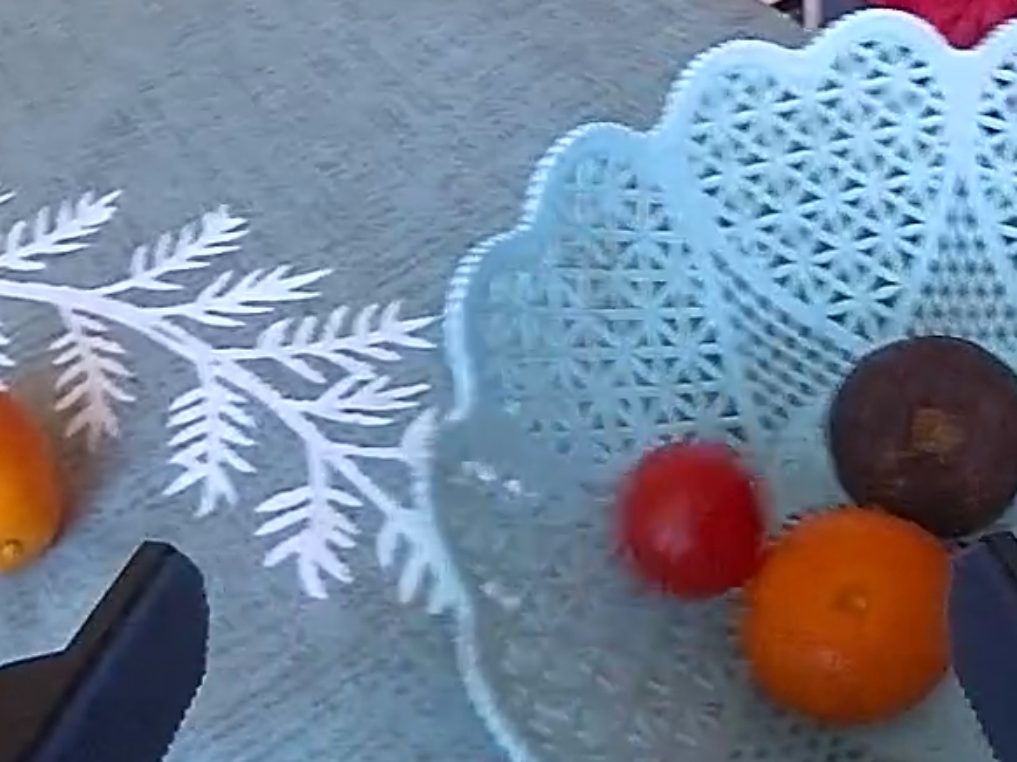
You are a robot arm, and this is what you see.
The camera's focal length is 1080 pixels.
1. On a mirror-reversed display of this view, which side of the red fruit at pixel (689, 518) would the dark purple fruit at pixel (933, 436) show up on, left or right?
left
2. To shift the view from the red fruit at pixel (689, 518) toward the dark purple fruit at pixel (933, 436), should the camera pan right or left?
right
